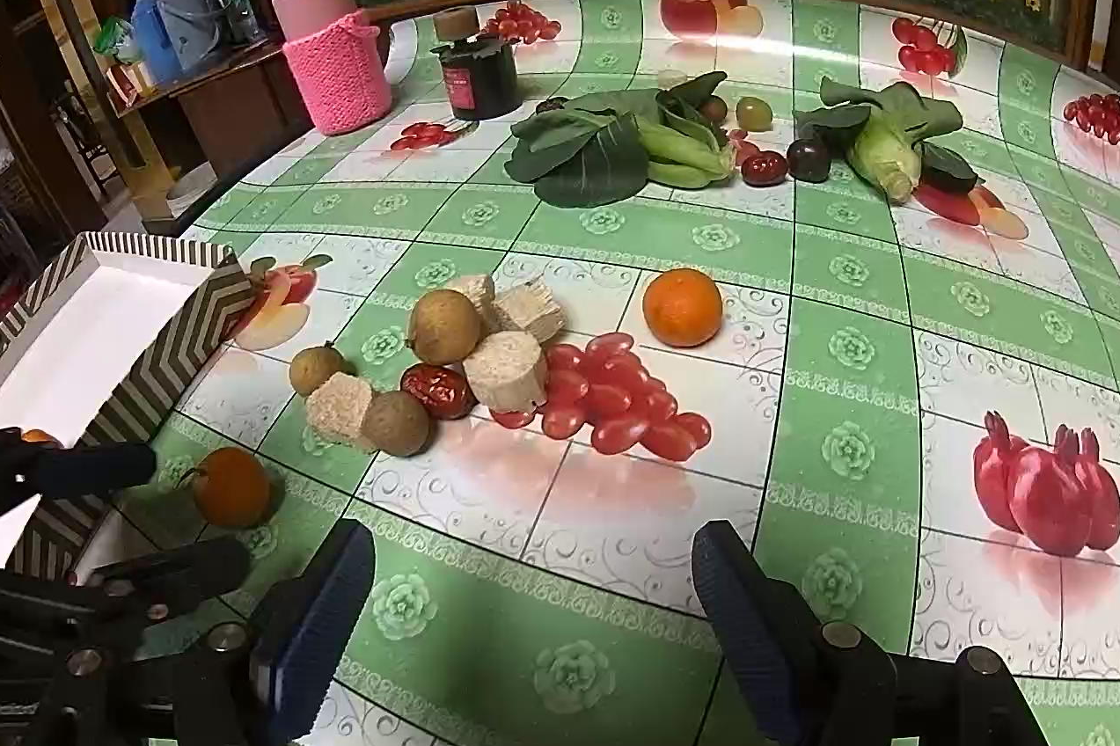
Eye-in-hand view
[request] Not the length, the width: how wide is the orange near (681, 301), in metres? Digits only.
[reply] 0.030
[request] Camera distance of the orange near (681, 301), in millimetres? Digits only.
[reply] 192
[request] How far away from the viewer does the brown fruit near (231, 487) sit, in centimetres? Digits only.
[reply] 17.1
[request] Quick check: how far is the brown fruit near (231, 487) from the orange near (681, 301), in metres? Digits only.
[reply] 0.177
